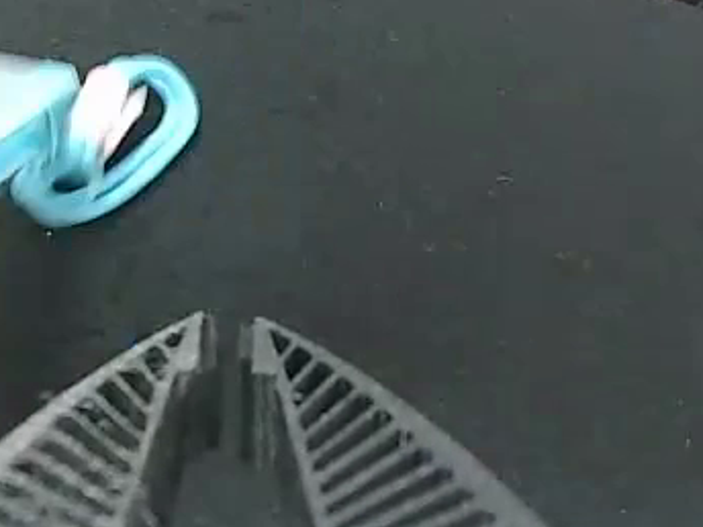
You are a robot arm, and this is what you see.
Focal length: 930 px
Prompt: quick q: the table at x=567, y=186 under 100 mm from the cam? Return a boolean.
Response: false

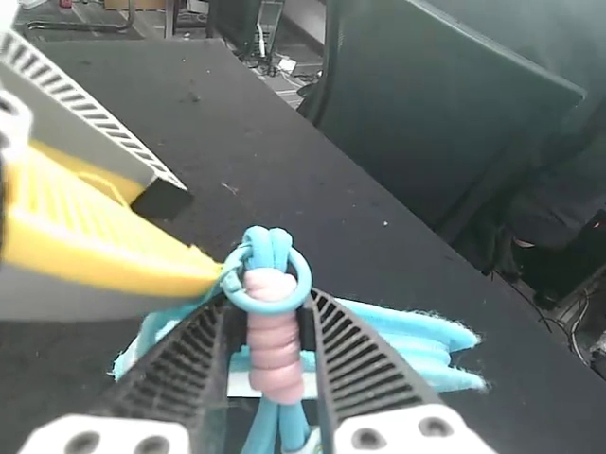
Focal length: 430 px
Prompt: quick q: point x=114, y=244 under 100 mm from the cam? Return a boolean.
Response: true

